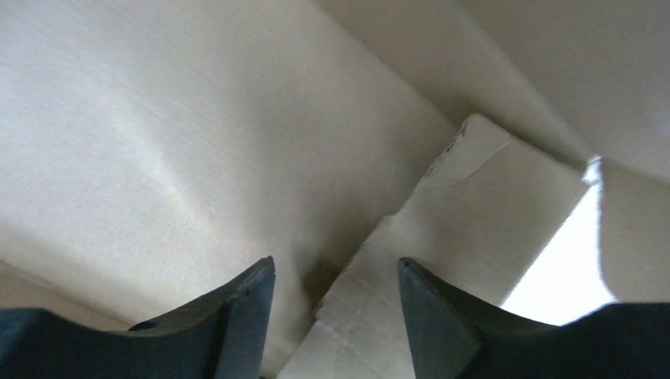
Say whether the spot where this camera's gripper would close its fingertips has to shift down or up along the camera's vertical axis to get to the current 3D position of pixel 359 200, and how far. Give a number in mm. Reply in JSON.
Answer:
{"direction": "up", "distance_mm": 23}

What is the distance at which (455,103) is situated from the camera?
0.189 metres

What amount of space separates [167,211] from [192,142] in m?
0.036

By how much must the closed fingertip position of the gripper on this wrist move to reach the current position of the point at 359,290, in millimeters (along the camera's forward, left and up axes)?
(16, -11, -20)

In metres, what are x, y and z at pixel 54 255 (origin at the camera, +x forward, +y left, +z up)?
(0.157, 0.133, -0.028)

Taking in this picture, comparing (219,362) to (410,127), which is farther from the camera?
(410,127)

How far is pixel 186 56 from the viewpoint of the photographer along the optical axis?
0.153 metres

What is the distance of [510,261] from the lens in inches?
5.97

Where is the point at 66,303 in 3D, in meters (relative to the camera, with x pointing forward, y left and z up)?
(0.161, 0.131, -0.052)

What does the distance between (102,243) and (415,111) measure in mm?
171

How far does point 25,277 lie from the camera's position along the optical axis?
6.04 inches

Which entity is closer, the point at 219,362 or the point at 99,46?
the point at 219,362

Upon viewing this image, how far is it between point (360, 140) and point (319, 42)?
2.08 inches

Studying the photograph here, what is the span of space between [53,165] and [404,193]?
17.1 centimetres

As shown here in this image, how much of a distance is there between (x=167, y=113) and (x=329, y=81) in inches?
3.05

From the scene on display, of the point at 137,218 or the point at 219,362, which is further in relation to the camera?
the point at 137,218

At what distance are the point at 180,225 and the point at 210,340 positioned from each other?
11.2cm

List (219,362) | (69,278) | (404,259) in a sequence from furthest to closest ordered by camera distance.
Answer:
1. (69,278)
2. (404,259)
3. (219,362)

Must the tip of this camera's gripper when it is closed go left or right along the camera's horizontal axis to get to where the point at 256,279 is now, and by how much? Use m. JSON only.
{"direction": "left", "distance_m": 0.026}

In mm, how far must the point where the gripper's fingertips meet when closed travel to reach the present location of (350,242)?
48

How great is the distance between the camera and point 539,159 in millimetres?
151

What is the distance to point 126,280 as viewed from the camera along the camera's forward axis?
0.168 metres

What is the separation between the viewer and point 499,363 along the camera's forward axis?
54 mm

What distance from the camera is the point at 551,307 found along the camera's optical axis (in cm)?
24.2

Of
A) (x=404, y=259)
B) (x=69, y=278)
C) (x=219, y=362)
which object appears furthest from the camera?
(x=69, y=278)

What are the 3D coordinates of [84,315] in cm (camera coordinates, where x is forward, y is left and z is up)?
(16.5, 12.5, -5.9)

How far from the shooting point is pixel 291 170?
0.177m
